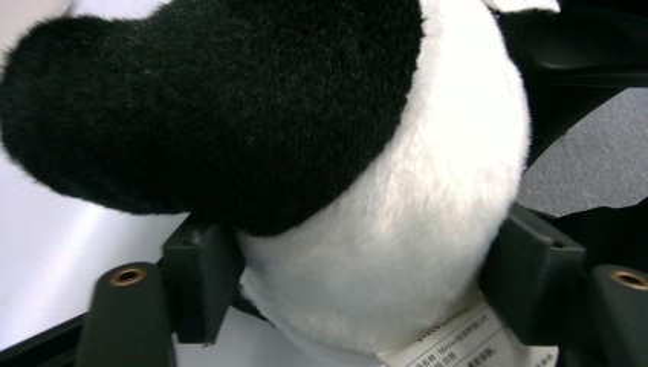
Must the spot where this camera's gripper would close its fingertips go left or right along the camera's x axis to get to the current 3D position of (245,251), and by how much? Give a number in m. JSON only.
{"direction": "left", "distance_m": 0.031}

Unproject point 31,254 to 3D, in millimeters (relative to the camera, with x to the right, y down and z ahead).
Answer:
(-146, 36, 164)

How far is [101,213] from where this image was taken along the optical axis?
0.179 metres

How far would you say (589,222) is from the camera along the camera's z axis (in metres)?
0.346

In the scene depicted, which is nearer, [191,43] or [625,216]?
[191,43]

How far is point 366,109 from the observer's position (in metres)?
0.077

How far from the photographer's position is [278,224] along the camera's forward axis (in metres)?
0.085

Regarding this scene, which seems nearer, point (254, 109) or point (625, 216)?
point (254, 109)

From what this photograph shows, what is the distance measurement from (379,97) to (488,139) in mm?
26

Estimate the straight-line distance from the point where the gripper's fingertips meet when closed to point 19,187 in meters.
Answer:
0.188

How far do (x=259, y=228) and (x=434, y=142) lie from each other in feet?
0.154

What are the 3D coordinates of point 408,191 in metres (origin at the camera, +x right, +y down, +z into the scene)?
(0.018, 0.002, 0.068)

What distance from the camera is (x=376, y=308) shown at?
0.079 meters

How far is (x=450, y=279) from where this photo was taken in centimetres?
7.8

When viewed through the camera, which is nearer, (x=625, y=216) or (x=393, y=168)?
(x=393, y=168)

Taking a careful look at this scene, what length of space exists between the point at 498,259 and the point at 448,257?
0.015 meters

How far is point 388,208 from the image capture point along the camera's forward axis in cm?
6.9

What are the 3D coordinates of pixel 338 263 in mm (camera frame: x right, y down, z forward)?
(4, 21, 85)

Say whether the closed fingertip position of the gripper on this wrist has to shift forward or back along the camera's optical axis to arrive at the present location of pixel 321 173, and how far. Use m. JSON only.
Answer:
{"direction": "back", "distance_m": 0.034}

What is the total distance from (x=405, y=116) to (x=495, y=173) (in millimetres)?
24

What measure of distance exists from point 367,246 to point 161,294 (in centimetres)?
4.2

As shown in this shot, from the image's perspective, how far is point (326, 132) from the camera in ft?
0.252

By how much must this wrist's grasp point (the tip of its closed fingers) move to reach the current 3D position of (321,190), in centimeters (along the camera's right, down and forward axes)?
(-1.1, -0.5, -3.2)

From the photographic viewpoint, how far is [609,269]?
6.6cm

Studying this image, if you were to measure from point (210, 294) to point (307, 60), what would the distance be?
0.057 meters
